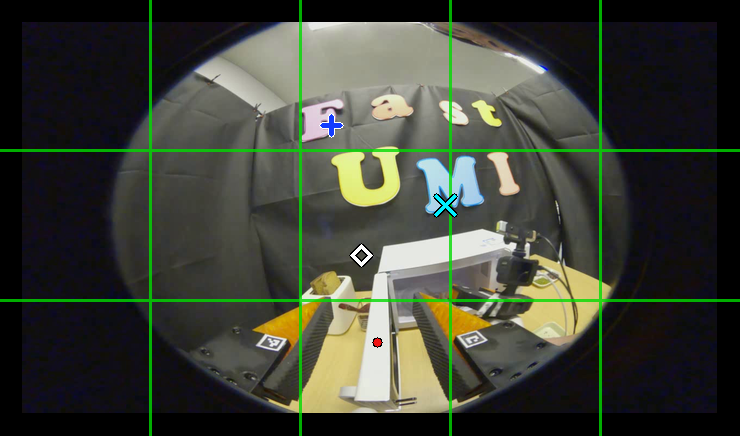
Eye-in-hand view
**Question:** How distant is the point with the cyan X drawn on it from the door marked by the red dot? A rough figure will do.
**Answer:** 80 centimetres

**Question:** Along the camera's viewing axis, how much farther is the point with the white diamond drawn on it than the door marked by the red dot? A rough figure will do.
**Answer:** 64 centimetres

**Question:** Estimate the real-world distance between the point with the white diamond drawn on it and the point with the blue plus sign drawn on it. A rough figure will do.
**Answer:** 85 centimetres

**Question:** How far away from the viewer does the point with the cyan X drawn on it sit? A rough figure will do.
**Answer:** 82 centimetres

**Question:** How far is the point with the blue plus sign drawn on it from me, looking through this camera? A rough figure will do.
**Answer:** 88 centimetres

